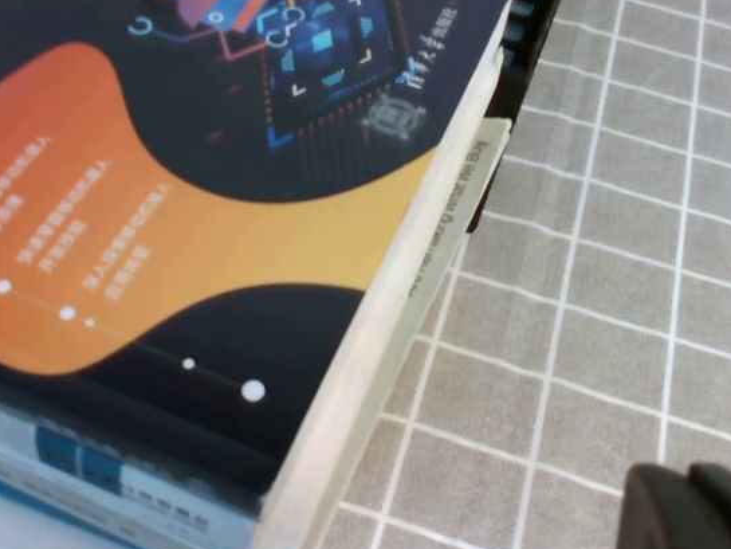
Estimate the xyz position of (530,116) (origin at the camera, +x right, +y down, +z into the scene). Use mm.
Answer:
(85, -82, 426)

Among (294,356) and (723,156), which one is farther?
(723,156)

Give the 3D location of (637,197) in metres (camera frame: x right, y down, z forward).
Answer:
(0.132, -0.037, 0.401)

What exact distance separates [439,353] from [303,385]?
16.9 cm

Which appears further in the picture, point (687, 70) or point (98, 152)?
point (687, 70)

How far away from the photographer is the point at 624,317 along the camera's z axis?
35.7 cm

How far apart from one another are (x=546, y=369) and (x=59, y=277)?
21.6 centimetres

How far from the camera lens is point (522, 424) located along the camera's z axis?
0.319m

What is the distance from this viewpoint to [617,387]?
1.100 ft

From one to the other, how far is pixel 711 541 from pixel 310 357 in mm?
99

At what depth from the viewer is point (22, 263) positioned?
0.584ft

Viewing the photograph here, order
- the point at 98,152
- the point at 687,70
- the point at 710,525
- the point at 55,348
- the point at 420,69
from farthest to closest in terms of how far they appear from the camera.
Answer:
the point at 687,70 > the point at 420,69 > the point at 98,152 > the point at 55,348 > the point at 710,525

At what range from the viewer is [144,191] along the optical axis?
19.3 cm

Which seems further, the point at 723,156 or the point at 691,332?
the point at 723,156

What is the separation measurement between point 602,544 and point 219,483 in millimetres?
187

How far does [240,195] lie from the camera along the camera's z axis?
0.197m

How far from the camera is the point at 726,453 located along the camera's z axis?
324mm

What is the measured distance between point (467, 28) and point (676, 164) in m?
0.220

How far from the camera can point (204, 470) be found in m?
0.160

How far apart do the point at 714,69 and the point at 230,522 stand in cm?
40.9

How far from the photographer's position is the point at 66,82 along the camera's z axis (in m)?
0.211

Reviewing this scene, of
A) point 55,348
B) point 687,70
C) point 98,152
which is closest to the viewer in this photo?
point 55,348

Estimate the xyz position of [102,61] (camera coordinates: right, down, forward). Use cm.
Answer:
(-6.9, -5.6, 21.6)
